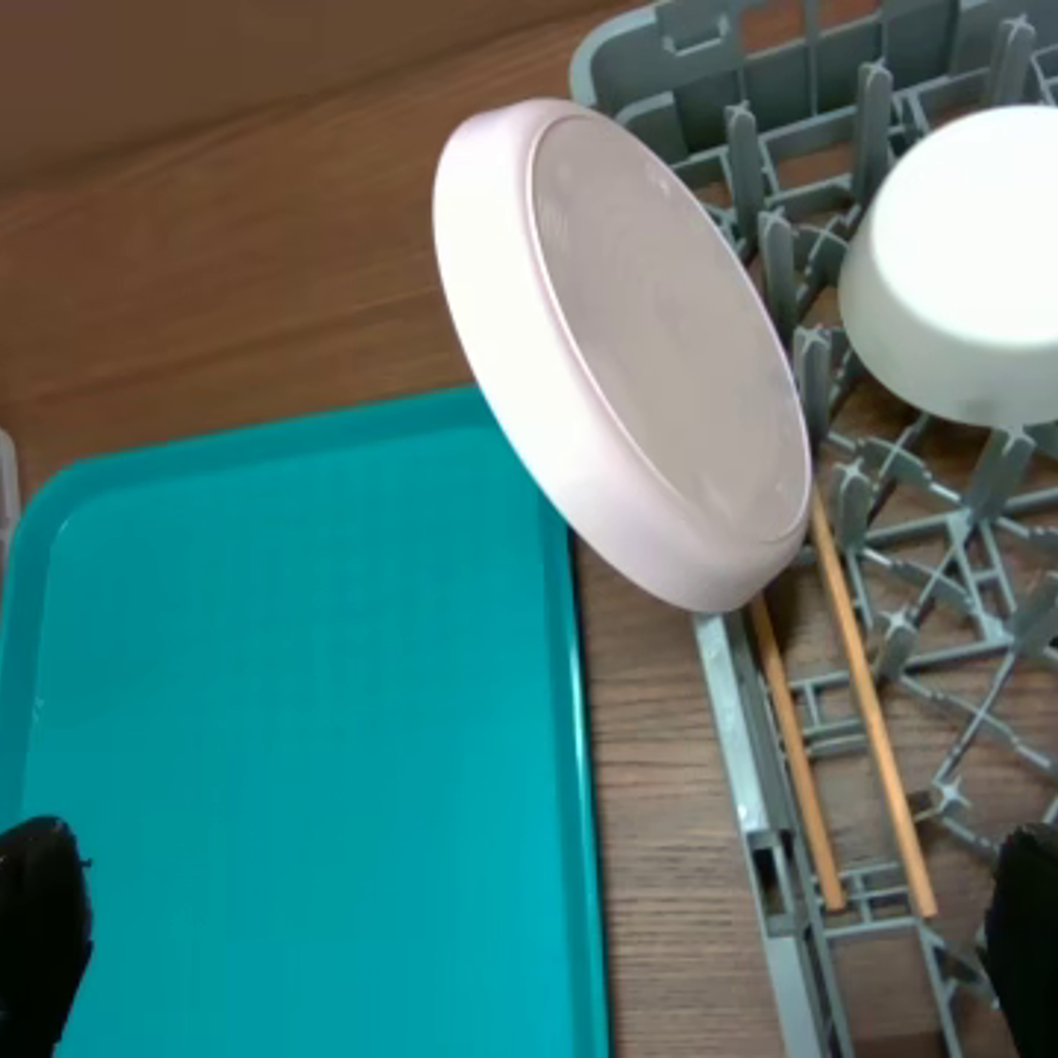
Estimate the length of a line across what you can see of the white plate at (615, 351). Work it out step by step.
Actual span ≈ 16.3 cm
Edges: (483, 116), (763, 583)
Span in the image = √((763 - 483)² + (583 - 116)²) = 545 px
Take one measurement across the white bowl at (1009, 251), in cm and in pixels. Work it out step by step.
Actual span ≈ 11.4 cm
Edges: (986, 423), (1031, 106)
Span in the image = √((1031 - 986)² + (423 - 106)²) = 320 px
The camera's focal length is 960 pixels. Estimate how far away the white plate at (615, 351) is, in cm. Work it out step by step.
Depth = focal length · actual span / span in the image = 960 · 16.3 / 545 = 28.7 cm
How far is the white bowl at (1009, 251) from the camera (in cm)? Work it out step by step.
Depth = focal length · actual span / span in the image = 960 · 11.4 / 320 = 34.2 cm
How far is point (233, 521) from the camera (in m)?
0.49
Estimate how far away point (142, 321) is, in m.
0.56
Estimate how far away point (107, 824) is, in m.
0.45
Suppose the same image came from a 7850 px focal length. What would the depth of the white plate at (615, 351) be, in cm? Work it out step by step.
Depth = focal length · actual span / span in the image = 7850 · 16.3 / 545 = 234.8 cm
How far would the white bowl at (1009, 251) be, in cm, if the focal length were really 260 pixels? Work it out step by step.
Depth = focal length · actual span / span in the image = 260 · 11.4 / 320 = 9.3 cm
